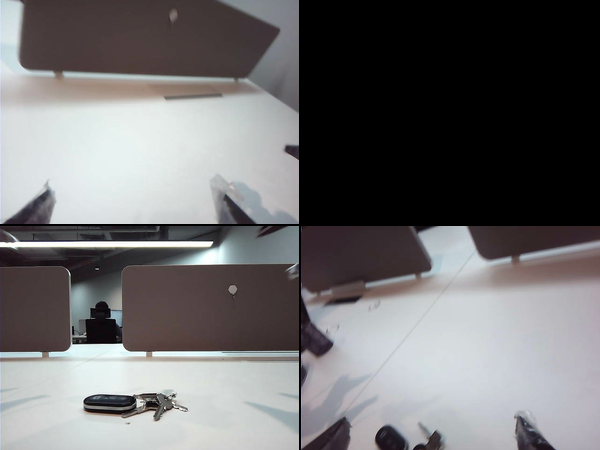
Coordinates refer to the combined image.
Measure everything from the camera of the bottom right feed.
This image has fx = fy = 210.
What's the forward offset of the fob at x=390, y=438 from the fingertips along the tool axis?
About 13.7 cm.
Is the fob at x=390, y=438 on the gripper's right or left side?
Left.
